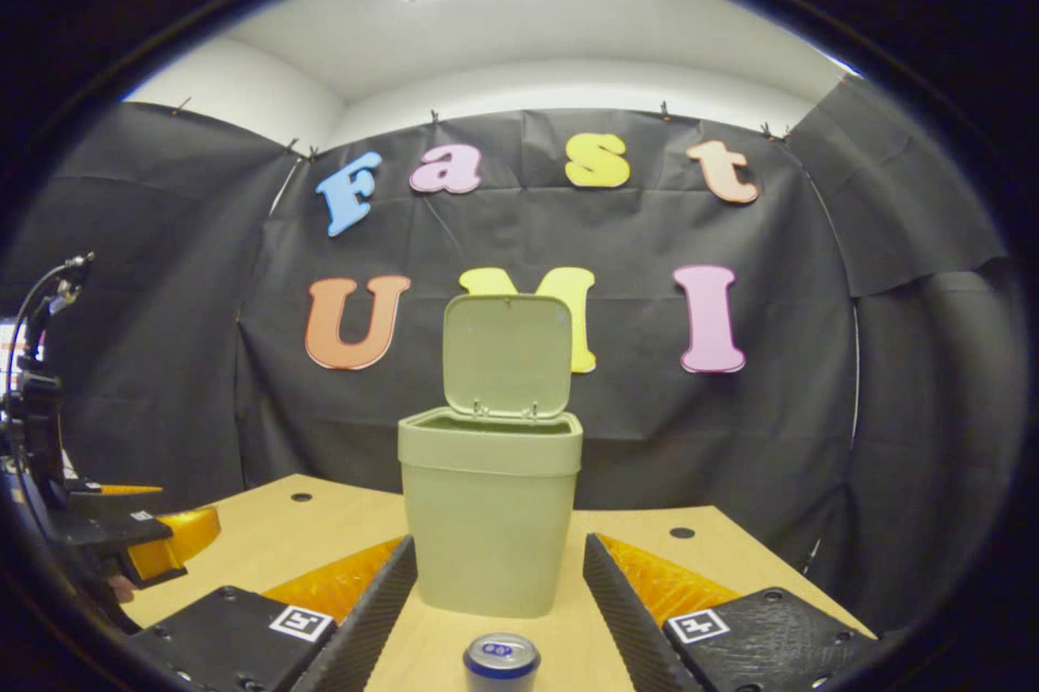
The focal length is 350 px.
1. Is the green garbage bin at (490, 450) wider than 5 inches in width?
yes
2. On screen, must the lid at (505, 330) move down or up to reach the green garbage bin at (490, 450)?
down
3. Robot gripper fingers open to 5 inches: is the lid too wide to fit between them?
yes
